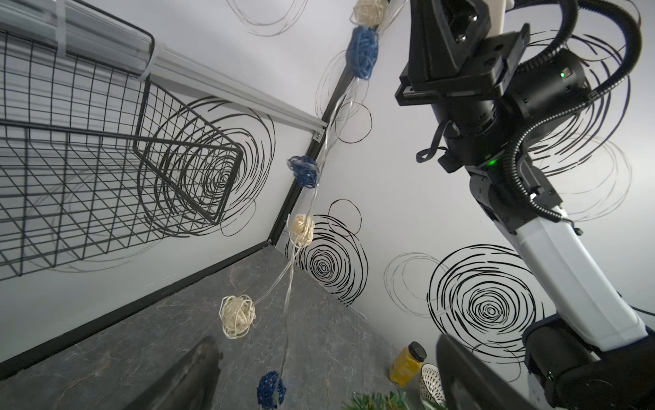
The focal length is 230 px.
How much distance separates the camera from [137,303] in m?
0.459

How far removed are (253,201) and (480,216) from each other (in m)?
0.620

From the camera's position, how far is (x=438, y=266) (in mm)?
681

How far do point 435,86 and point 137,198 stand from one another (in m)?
0.445

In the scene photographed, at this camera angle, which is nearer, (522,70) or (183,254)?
(522,70)

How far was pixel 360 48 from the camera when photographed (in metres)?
0.157

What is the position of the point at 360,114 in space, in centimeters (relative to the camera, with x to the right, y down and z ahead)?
(10.0, -25.6, 71.4)

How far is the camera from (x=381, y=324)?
30.28 inches

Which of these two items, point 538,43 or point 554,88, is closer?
point 554,88

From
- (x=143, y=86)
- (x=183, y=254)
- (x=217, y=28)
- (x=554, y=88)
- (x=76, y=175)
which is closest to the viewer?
(x=554, y=88)

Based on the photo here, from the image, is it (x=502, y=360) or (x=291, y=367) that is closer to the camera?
(x=291, y=367)

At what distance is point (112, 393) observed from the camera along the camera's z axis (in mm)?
327

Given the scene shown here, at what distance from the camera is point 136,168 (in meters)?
0.350

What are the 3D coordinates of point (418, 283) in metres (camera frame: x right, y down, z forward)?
(0.277, 0.226, 0.709)

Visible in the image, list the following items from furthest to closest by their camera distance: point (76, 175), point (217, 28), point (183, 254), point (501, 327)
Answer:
point (501, 327)
point (183, 254)
point (217, 28)
point (76, 175)

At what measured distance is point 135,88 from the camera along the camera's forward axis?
0.871 ft

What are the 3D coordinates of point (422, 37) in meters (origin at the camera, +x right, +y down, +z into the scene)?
(0.078, -0.130, 0.195)

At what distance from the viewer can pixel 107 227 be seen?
1.175 feet

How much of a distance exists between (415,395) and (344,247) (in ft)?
1.346

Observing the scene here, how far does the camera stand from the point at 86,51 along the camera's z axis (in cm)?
21.3

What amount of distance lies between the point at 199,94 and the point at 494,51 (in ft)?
1.260

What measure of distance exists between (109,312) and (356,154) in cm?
67.1

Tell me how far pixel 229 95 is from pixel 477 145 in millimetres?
357
